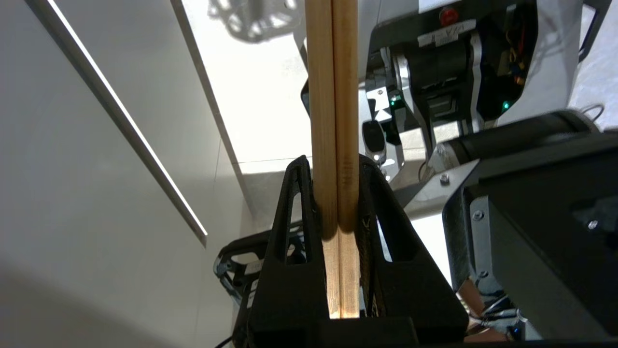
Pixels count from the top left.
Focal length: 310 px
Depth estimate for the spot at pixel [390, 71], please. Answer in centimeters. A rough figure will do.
67 cm.
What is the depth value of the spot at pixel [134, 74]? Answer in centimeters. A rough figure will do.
46 cm.
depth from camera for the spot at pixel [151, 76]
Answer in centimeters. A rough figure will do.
52 cm.
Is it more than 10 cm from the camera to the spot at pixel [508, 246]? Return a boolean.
True
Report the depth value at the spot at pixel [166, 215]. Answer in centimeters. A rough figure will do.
53 cm.
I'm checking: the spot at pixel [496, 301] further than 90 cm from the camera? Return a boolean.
False
